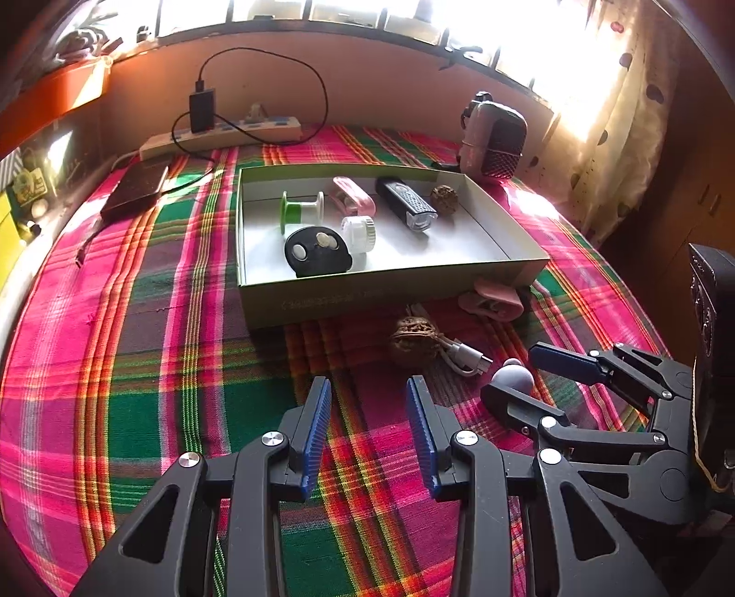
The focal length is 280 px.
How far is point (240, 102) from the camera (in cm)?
36.7
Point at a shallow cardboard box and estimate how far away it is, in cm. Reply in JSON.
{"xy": [348, 299], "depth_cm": 15.8}
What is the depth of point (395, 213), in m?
0.26
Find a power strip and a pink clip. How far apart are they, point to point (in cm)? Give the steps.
Power strip: pixel (220, 133), depth ≈ 30.8 cm
Pink clip: pixel (494, 299), depth ≈ 17.5 cm
Gap in the image plane ≈ 38.6 cm
Depth gap = 30.8 - 17.5 = 13.3 cm
Distance = √(gap in the image plane² + depth gap²) = √(38.6² + 13.3²) = 40.8 cm
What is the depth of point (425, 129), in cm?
52.1
